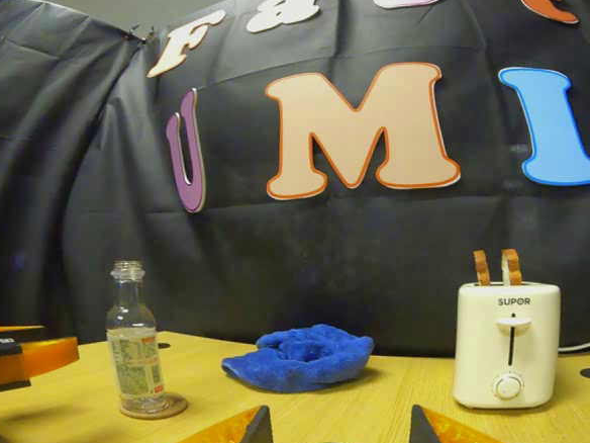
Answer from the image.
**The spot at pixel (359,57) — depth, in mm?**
The depth is 687 mm.

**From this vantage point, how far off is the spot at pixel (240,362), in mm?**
It's about 456 mm away.

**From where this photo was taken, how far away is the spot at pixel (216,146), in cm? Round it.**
The depth is 76 cm.

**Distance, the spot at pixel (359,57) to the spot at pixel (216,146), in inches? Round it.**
Around 16 in, point to point.

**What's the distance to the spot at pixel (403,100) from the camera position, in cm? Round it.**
Its depth is about 62 cm.

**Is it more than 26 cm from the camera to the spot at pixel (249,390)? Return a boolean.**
True

